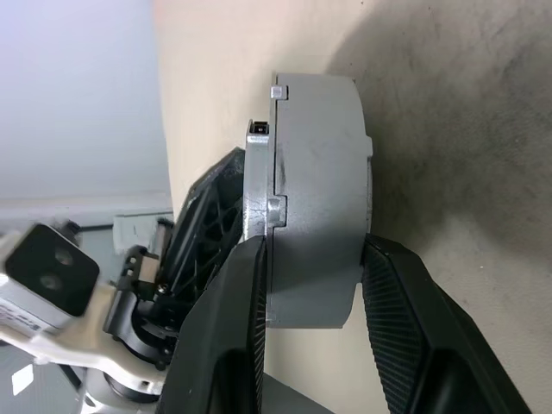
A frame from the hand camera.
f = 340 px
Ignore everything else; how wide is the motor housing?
The motor housing is approximately 3 centimeters in width.
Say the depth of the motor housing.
The image puts the motor housing at a depth of 9 centimeters.
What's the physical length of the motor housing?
In the real world, the longest dimension of the motor housing is about 7 centimeters.
